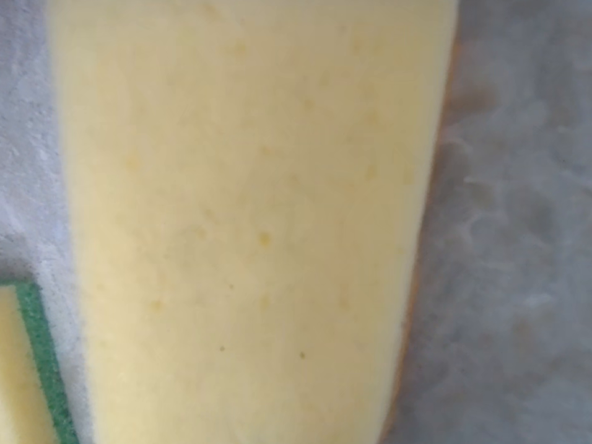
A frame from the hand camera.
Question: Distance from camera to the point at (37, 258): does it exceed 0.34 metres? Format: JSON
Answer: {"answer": false}

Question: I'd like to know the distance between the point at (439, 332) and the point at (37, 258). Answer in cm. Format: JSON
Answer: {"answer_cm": 13.6}

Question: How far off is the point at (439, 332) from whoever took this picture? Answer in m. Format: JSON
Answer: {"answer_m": 0.086}

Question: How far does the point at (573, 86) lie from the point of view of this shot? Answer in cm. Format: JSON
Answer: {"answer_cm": 6.9}

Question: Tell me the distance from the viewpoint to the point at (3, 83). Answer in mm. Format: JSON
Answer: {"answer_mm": 142}

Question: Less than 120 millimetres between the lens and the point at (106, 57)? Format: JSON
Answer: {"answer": true}

